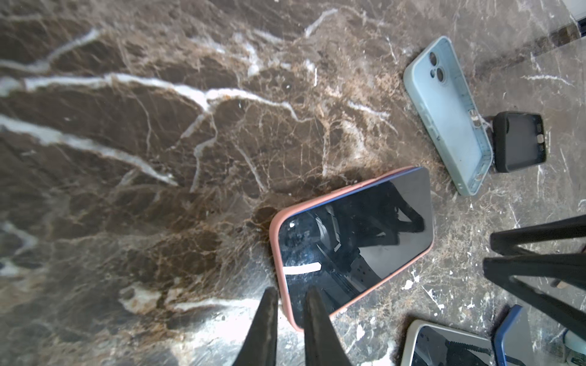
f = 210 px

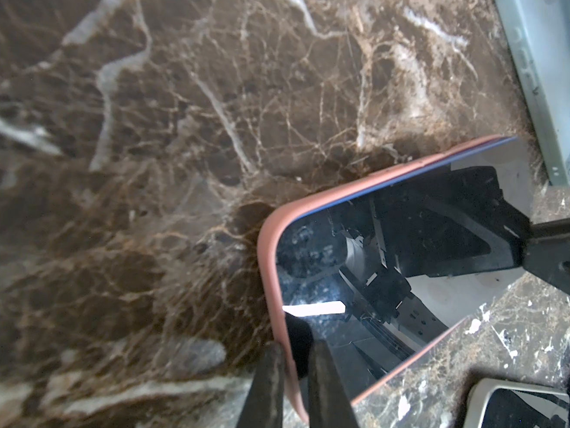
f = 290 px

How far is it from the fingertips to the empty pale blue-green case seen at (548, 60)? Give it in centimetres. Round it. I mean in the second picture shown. 23 cm
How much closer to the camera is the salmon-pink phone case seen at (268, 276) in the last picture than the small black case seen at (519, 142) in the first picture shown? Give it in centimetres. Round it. 20 cm
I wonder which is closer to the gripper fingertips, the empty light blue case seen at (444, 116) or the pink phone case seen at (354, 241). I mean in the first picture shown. The pink phone case
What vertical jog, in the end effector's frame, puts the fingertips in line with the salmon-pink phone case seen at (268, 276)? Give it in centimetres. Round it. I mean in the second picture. Up 3 cm
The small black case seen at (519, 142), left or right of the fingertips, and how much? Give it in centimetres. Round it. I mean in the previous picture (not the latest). Right 33 cm
